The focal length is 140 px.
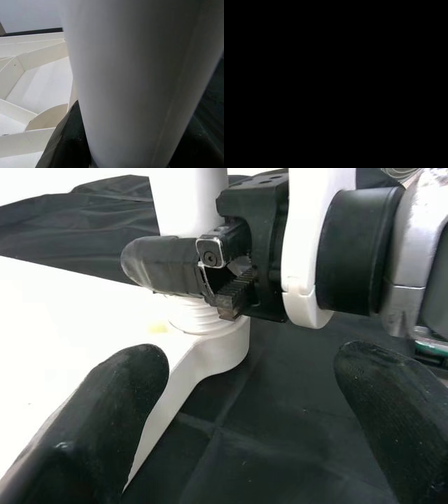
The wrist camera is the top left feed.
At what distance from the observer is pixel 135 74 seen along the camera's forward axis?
41 mm

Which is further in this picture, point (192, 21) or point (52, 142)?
point (52, 142)

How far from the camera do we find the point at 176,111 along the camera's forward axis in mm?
51

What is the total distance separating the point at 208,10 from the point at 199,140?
0.049 meters

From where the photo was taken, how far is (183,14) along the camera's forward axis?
0.033m

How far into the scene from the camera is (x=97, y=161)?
0.200 ft

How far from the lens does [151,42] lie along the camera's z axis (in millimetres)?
36

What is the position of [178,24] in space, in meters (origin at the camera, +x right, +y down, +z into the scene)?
(0.016, -0.014, 0.034)

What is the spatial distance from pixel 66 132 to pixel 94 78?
2.9 cm

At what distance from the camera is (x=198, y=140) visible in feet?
0.188

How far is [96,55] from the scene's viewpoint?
0.041 metres

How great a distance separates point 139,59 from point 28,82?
0.334m

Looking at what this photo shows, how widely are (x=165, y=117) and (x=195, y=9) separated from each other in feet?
0.114

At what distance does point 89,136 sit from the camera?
0.057 m

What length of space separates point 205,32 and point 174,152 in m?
0.050

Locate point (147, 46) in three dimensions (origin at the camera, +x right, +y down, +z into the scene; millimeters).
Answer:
(9, -9, 37)

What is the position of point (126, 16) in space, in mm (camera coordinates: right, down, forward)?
(3, -16, 34)

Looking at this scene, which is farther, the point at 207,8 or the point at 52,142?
the point at 52,142

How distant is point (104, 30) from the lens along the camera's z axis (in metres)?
0.036
